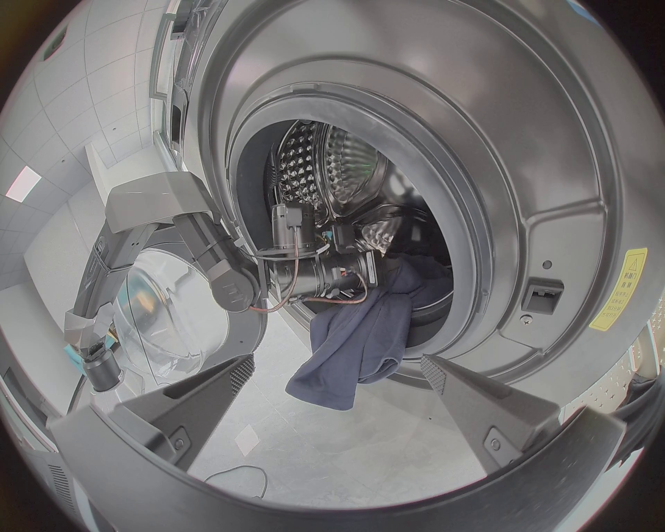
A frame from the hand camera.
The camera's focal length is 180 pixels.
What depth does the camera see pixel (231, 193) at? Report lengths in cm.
21.5
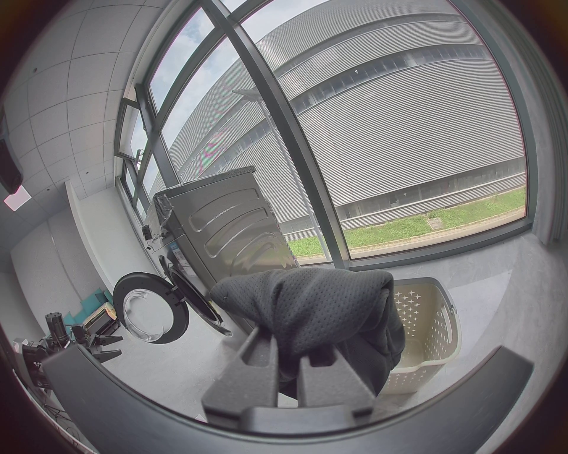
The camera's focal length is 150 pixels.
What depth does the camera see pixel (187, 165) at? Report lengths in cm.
139.0
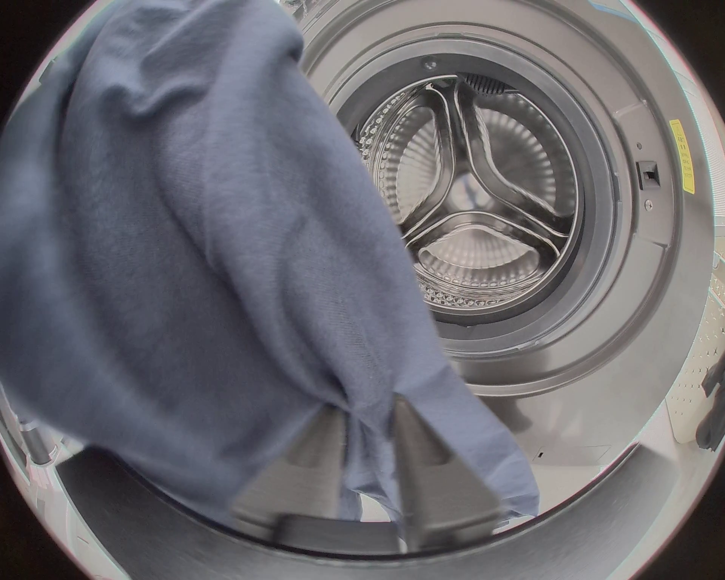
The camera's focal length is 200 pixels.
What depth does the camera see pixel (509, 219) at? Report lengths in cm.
32.9
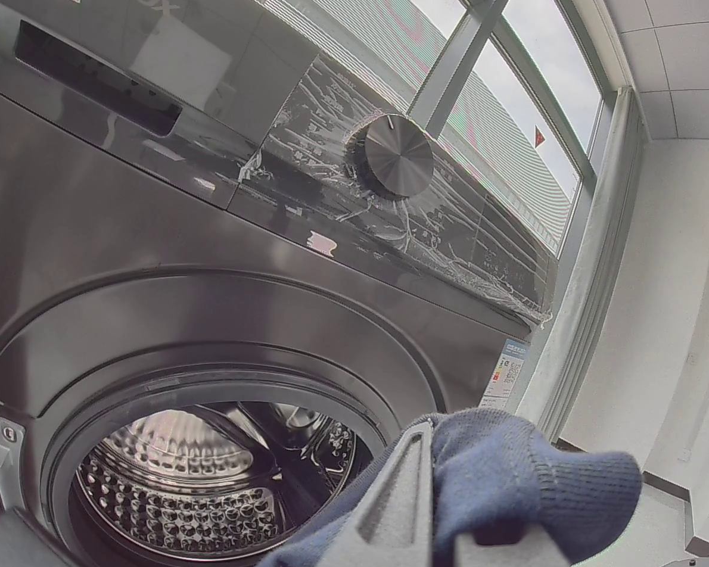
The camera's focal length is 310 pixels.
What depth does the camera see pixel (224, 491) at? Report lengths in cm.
51.1
